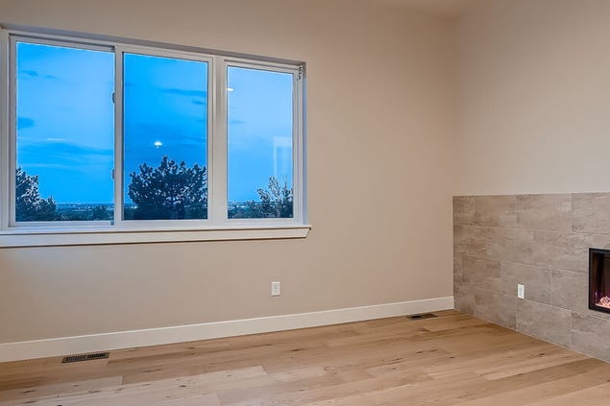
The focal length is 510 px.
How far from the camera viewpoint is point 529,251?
372cm

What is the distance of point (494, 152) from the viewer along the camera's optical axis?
4.15m

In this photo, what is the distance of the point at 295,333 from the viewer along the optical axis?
4.14 meters

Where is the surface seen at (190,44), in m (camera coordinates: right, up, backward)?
(-0.83, 1.21, -4.03)

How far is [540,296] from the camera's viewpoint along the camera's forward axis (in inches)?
142

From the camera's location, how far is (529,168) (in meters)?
3.72

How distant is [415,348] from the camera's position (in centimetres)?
357

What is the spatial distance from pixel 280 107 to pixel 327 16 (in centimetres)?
88

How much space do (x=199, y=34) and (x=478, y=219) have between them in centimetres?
276

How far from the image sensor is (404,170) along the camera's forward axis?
4595 mm

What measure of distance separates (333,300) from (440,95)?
7.10 ft

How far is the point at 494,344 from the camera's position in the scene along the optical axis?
11.7 feet

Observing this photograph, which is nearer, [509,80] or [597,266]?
[597,266]

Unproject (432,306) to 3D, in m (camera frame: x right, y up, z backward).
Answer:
(1.23, -0.98, -4.68)

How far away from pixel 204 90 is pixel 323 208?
52.9 inches

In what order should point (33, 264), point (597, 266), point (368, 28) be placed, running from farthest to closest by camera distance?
point (368, 28)
point (33, 264)
point (597, 266)

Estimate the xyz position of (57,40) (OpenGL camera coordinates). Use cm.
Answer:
(-170, 115, -392)

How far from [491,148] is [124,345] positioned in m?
3.23

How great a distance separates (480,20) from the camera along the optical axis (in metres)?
4.33

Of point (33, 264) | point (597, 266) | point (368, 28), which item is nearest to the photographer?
point (597, 266)

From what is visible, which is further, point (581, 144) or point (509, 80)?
point (509, 80)

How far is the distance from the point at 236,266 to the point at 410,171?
5.76 feet

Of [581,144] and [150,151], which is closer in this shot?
[581,144]
